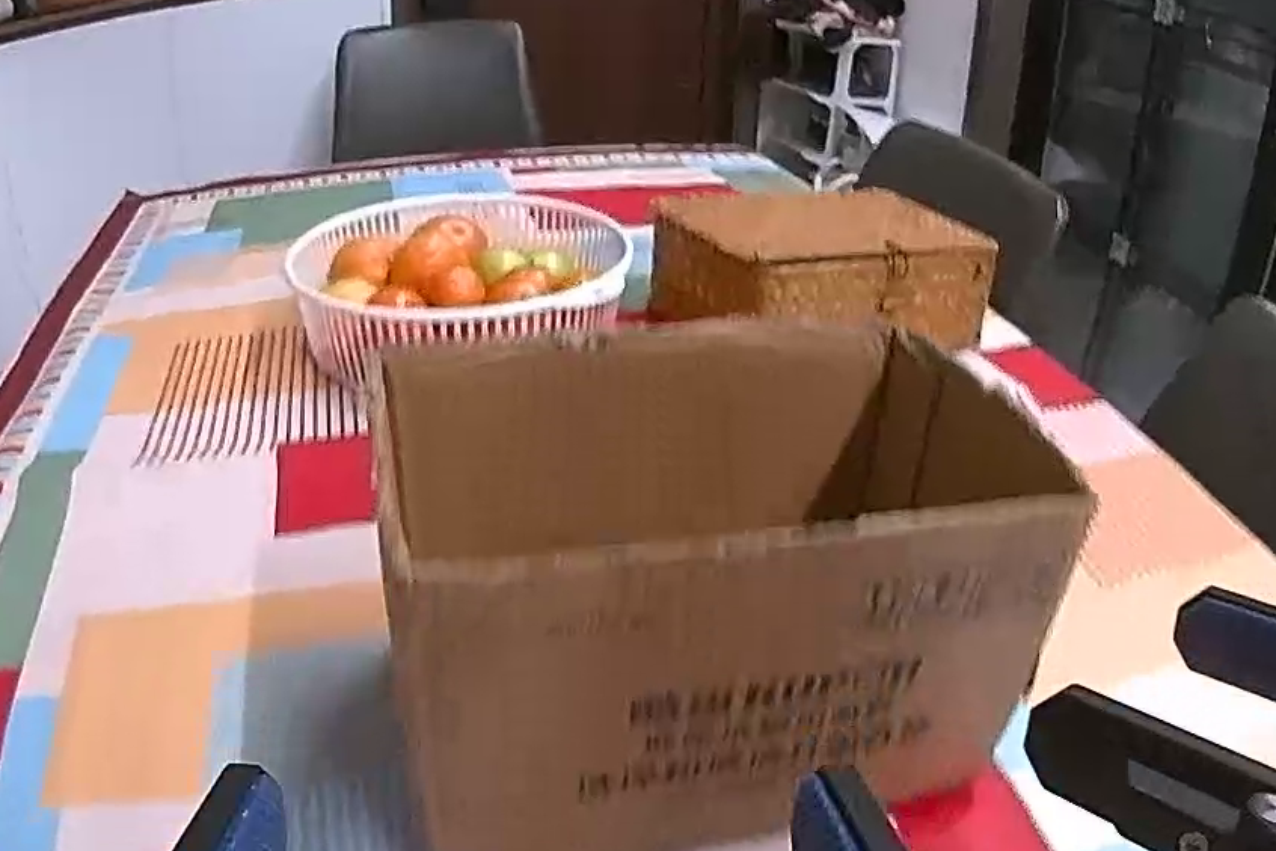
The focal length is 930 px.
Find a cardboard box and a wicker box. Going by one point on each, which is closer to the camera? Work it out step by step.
Cardboard box: pixel (687, 568), depth: about 24.7 cm
Wicker box: pixel (854, 254), depth: about 60.6 cm
Depths: 24.7 < 60.6
Answer: cardboard box
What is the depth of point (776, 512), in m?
0.424
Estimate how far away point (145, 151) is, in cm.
174.9
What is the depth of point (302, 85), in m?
1.752
